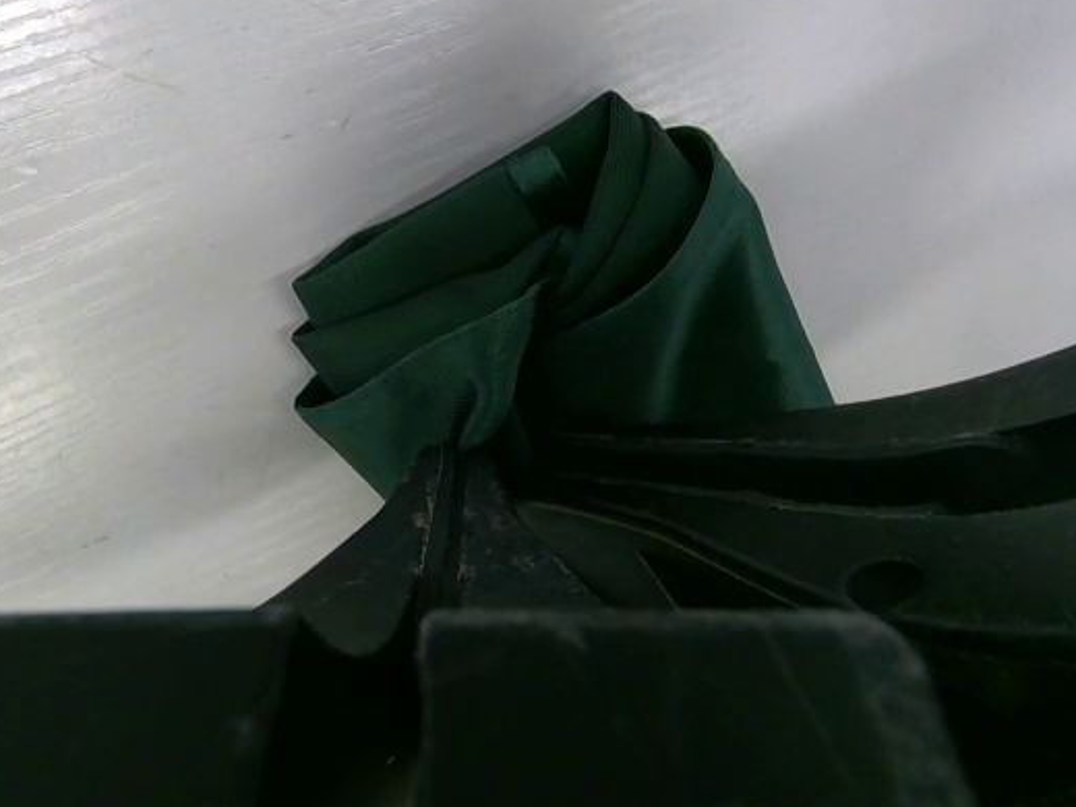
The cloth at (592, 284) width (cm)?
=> 5.1 cm
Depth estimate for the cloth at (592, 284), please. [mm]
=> 144 mm
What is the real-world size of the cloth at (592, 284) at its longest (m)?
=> 0.094 m
